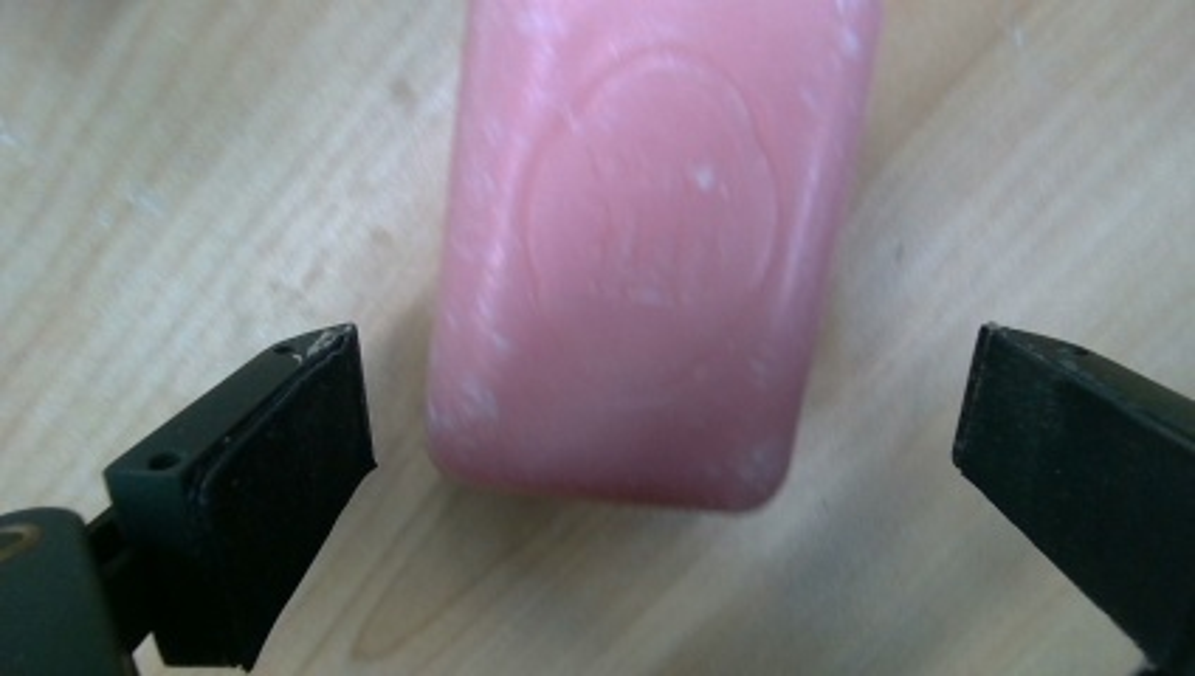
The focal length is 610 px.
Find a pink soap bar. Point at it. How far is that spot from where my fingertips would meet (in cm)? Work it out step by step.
Where the fingertips would meet: at (649, 378), depth ~ 11.4 cm
Pink soap bar: at (660, 114), depth ~ 7.3 cm
Forward = object depth - fingertip depth = 7.3 - 11.4 = -4.1 cm
Right of the fingertips ~ -0.2 cm
Down from the fingertips ~ -3.4 cm
Distance = sqrt(forward**2 + right**2 + down**2) = sqrt((-4.1)**2 + (-0.2)**2 + (-3.4)**2) = 5.3 cm
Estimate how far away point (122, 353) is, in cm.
10.4
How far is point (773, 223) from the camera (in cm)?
7.6
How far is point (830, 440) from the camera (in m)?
0.115
